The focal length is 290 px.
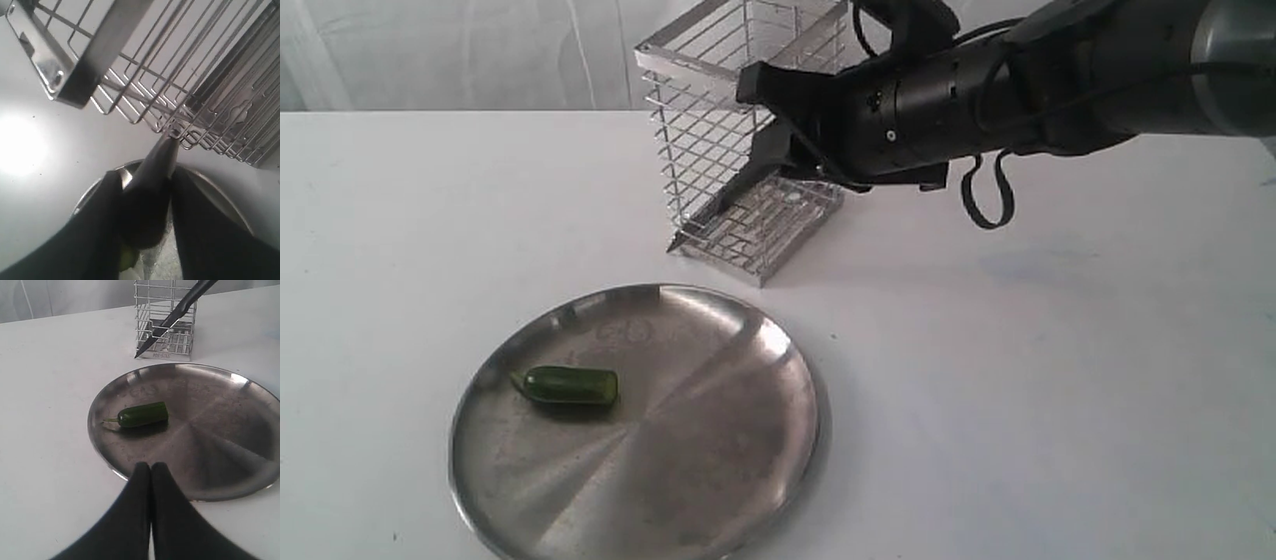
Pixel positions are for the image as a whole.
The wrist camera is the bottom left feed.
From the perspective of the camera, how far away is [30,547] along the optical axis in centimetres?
25.3

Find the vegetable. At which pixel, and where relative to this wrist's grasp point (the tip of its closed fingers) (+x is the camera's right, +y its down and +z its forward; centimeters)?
(143, 414), offset (-0.1, -3.3, 23.6)

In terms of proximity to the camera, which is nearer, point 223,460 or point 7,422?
point 223,460

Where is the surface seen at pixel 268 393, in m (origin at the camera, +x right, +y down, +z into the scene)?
(0.182, -0.037, 0.406)

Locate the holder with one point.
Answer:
(153, 304)

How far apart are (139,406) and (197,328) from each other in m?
0.358

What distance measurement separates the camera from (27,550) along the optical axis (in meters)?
0.251

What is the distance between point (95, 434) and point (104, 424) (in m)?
0.028

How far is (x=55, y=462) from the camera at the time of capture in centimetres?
32.7

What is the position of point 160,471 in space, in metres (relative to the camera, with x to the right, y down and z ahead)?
(0.007, 0.019, 0.107)

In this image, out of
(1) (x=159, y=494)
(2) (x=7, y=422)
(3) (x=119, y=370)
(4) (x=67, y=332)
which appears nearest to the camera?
(1) (x=159, y=494)

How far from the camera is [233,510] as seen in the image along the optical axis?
10.94 inches

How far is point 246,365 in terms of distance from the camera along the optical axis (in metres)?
0.504

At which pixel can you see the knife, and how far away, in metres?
[174, 316], 0.463 metres

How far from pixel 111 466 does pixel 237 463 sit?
139mm

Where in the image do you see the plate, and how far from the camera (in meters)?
(223,432), 0.359 meters

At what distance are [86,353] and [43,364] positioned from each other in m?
0.081

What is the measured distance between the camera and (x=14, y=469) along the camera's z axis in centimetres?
32.0

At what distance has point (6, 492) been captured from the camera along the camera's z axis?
297 millimetres

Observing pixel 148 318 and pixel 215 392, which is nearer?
pixel 215 392

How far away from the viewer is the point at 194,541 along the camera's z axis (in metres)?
0.067
